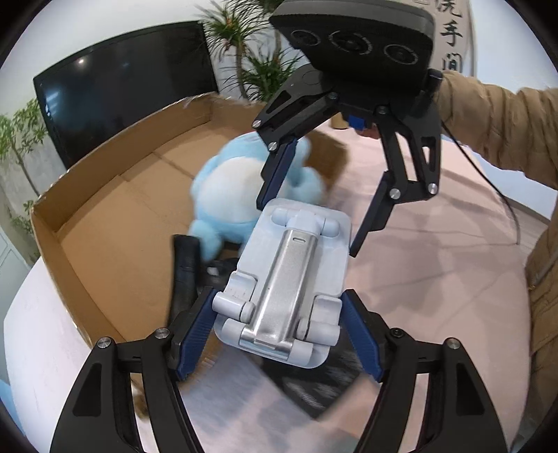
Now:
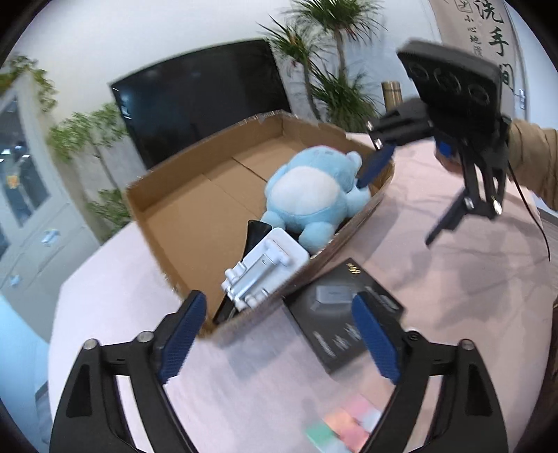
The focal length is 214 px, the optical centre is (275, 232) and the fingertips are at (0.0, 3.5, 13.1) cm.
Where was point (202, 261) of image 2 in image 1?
[124, 291]
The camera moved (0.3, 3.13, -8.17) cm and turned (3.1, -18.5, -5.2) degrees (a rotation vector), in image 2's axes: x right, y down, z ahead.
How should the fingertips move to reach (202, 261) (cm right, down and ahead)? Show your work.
Match in image 1: (124, 291)
Lens distortion: too large to triangulate
Depth by eye: about 32.7 cm
Right of the camera: about -11.6 cm
Down from the camera: about 4.6 cm
From the fingertips = (right, down, depth) - fingertips = (-11.6, 4.6, 32.7) - (0.0, 3.5, 13.1) = (-11.6, 1.1, 19.6) cm
Between the fingers? no
